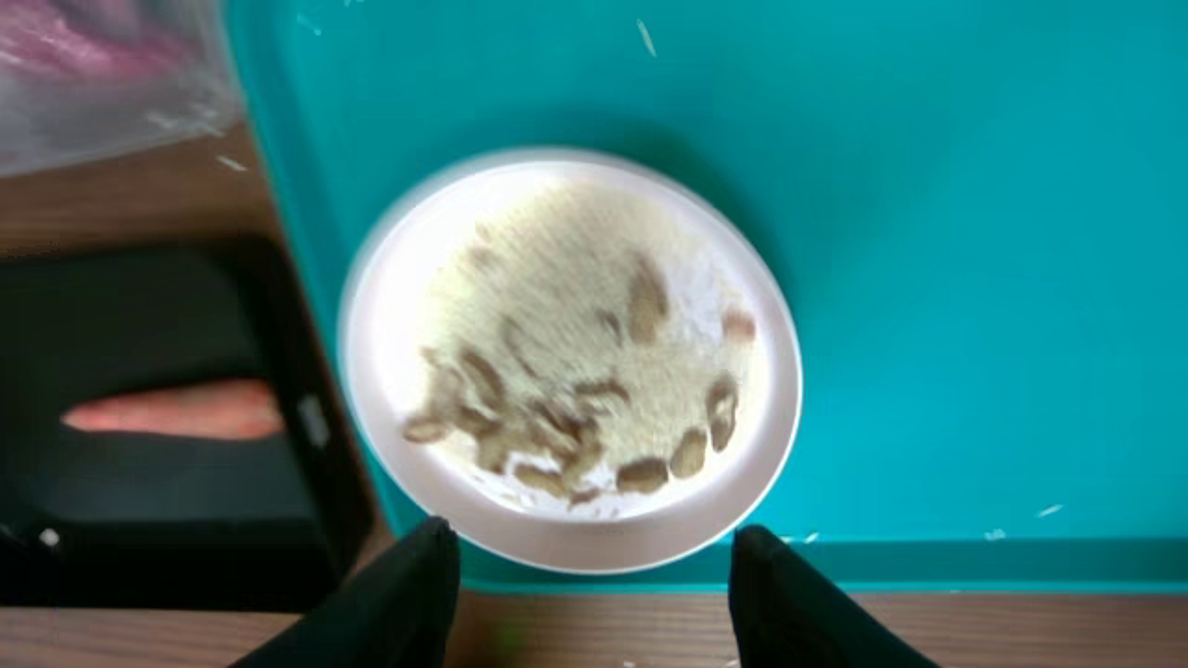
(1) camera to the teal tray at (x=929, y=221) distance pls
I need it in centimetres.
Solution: Around 21.0 centimetres
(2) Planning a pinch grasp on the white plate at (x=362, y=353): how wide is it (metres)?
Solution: Around 0.182 metres
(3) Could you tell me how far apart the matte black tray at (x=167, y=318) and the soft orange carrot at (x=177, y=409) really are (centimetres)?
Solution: Around 4.4 centimetres
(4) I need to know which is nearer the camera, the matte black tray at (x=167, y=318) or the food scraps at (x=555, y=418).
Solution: The food scraps
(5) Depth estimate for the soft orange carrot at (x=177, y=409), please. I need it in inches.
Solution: Around 11.3 inches
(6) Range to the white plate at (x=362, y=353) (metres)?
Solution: Around 0.252 metres
